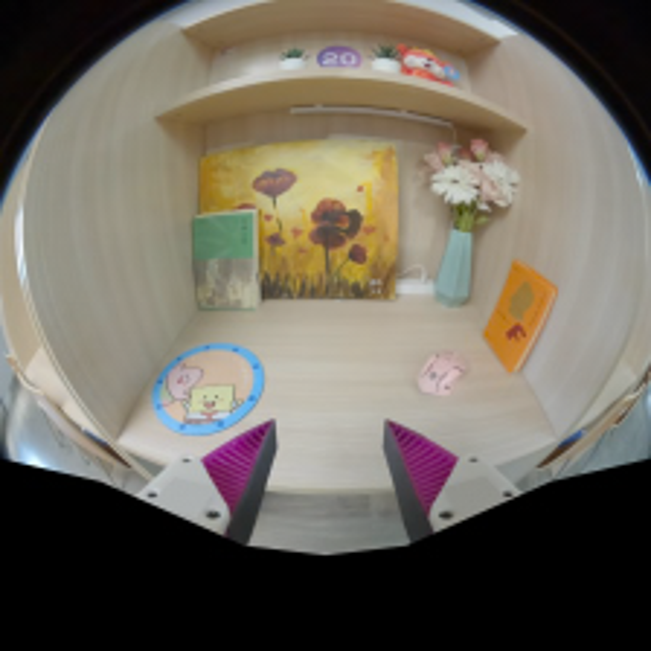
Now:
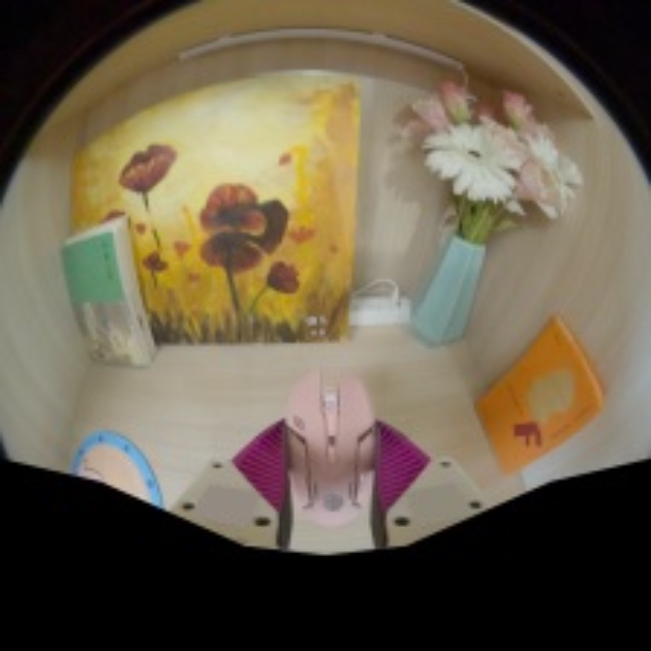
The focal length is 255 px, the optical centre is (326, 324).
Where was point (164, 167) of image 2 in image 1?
[288, 183]
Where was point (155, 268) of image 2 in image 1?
[275, 243]
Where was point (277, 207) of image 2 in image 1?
[356, 213]
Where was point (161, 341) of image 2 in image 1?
[266, 295]
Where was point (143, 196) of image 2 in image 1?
[273, 198]
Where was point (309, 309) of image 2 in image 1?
[372, 274]
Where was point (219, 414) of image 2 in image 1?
[314, 329]
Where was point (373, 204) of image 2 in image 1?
[407, 218]
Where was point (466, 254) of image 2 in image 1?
[460, 238]
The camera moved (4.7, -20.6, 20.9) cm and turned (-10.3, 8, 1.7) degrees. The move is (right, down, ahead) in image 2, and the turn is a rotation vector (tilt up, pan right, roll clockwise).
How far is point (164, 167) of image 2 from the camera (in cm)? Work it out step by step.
Match in image 1: (288, 183)
Lens distortion: too large to triangulate
Estimated depth ≈ 23.1 cm
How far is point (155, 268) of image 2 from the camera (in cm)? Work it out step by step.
Match in image 1: (275, 243)
Lens distortion: too large to triangulate
Estimated depth ≈ 30.8 cm
